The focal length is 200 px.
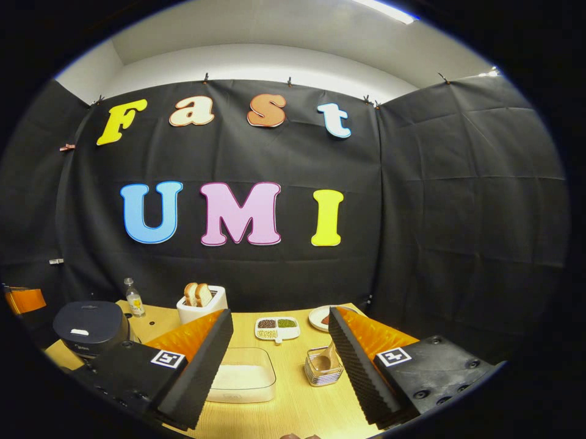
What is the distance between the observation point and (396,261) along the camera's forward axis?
3.163 feet

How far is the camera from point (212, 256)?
2.675 feet

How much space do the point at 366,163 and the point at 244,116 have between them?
771 millimetres

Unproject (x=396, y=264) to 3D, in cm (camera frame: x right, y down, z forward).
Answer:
(58.2, 28.1, 95.8)

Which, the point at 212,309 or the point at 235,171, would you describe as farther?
the point at 235,171

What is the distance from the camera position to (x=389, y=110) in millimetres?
1100

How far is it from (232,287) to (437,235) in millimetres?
1044

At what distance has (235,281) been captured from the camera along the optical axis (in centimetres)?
84.0

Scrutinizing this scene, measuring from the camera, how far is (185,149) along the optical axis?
0.785 metres

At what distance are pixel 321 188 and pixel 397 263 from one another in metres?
0.632

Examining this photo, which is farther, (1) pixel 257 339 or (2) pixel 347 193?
(2) pixel 347 193

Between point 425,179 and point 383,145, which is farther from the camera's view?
point 383,145

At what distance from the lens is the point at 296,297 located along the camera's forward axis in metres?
0.927

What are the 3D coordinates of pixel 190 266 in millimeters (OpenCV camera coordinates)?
(-466, 241, 780)

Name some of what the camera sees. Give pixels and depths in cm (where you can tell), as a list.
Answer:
- white toaster [196,312]: 47.3 cm
- small clear bottle [134,302]
- wooden tabletop [289,399]
- white divided dish [277,328]: 61.6 cm

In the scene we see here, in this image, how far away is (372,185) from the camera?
110.4cm

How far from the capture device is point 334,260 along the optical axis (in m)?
0.998

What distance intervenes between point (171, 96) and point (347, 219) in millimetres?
1311
